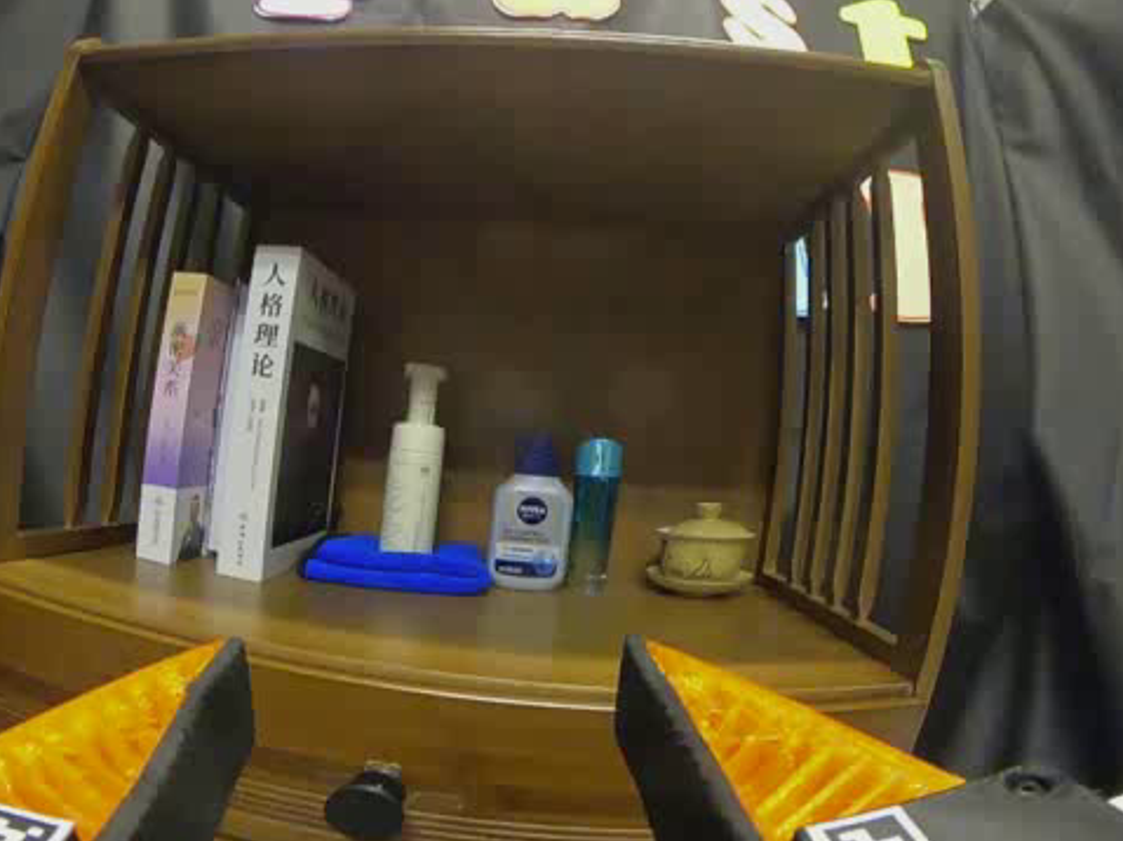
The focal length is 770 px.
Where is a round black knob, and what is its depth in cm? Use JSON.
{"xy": [372, 799], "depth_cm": 27.6}
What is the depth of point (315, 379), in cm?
60.0
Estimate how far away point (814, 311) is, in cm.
59.6
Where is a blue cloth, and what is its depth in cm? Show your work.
Pixel: (351, 564)
Endpoints: (309, 557), (487, 571)
Span in pixels = sqrt((487 - 309)^2 + (571 - 557)^2) = 179 px
Physical span ≈ 13.0 cm
Depth = focal length * physical span / span in pixels = 770 * 13.0 / 179 = 55.9 cm
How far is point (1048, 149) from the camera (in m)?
1.160
